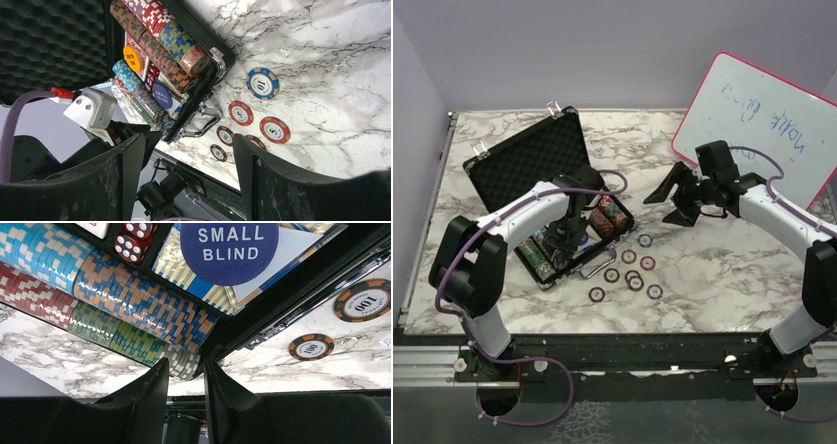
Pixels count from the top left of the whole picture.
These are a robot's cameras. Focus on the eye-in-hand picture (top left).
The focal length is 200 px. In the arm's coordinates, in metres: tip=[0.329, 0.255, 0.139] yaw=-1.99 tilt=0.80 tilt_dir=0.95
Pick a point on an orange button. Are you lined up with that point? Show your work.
Orange button: pixel (133, 58)
Where the gripper would land if lowered straight down: (273, 76)
Error right in the image ≈ -0.235 m
Error up in the image ≈ -0.049 m, ignoring height (the point only appears above the landing spot because of the viewpoint)
Image right, in the arm's axes = (cos(yaw), sin(yaw)) = (cos(-1.99), sin(-1.99)) = (-0.407, -0.913)
Image up, in the arm's axes = (-sin(yaw), cos(yaw)) = (0.913, -0.407)
Move = error right × image right + error up × image up = -0.235 × (-0.407, -0.913) + (-0.049) × (0.913, -0.407) = (0.051, 0.234) m
New position = tip + move = (0.329, 0.255) + (0.051, 0.234) = (0.380, 0.489) m
Length of the move = √(0.051² + 0.234²) = 0.239 m
Lined up (within 0.02 m)? 0.239 ≥ 0.02, so no
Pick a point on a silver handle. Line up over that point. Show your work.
Silver handle: pixel (205, 123)
Where the gripper would land if lowered straight down: (273, 76)
Error right in the image ≈ -0.098 m
Error up in the image ≈ -0.141 m
Image right, in the arm's axes = (cos(yaw), sin(yaw)) = (cos(-1.99), sin(-1.99)) = (-0.407, -0.913)
Image up, in the arm's axes = (-sin(yaw), cos(yaw)) = (0.913, -0.407)
Move = error right × image right + error up × image up = -0.098 × (-0.407, -0.913) + (-0.141) × (0.913, -0.407) = (-0.089, 0.147) m
New position = tip + move = (0.329, 0.255) + (-0.089, 0.147) = (0.240, 0.402) m
Length of the move = √((-0.089)² + 0.147²) = 0.172 m
Lined up to begin with (within 0.02 m)? 0.172 ≥ 0.02, so no
